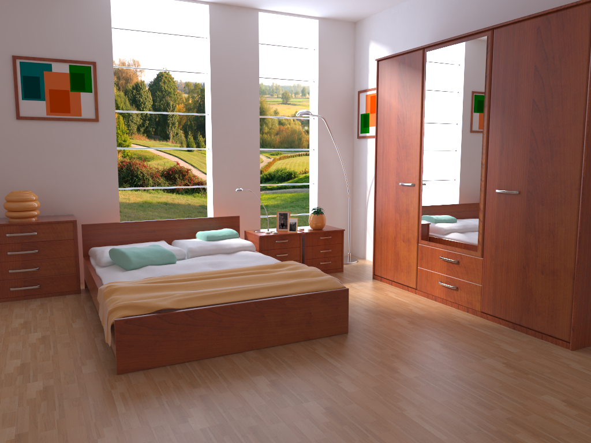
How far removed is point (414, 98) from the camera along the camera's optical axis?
4.13 meters

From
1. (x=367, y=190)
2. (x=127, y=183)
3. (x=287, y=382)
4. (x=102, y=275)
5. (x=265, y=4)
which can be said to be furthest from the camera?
(x=127, y=183)

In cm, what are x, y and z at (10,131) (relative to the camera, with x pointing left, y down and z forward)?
(237, -75, 425)

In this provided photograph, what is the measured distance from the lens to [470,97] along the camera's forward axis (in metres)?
3.59

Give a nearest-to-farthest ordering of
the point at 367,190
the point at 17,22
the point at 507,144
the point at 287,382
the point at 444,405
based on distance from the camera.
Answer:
the point at 444,405 → the point at 287,382 → the point at 507,144 → the point at 17,22 → the point at 367,190

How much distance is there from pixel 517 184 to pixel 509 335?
0.97 m

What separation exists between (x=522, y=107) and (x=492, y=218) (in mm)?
756

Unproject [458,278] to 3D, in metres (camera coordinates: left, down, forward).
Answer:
(-1.21, 0.42, 3.81)

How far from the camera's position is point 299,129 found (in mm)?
7359

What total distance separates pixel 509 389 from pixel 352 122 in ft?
12.4

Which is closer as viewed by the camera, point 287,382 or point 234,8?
point 287,382

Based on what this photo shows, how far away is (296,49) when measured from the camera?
7.21m

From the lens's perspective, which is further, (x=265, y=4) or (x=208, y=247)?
(x=265, y=4)

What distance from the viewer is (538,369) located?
9.00 ft

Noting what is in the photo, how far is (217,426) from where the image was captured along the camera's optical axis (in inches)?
85.1

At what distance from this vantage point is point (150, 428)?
2143mm

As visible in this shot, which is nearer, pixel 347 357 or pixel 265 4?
pixel 347 357

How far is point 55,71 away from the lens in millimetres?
4348

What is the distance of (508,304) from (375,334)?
93 centimetres

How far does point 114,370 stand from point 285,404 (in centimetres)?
100

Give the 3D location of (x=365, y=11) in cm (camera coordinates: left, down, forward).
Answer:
(-71, -213, 517)

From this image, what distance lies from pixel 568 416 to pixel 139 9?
6.44m

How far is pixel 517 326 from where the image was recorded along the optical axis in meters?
3.34
